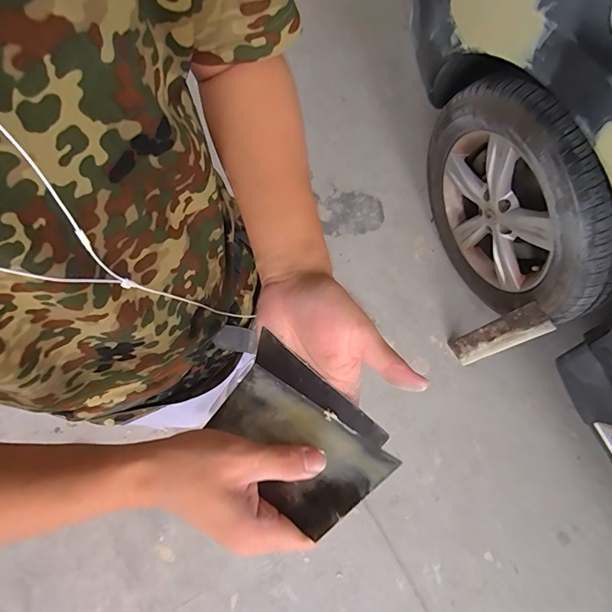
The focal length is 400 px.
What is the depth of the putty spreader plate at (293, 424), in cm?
29.7
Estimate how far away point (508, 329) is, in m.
1.206
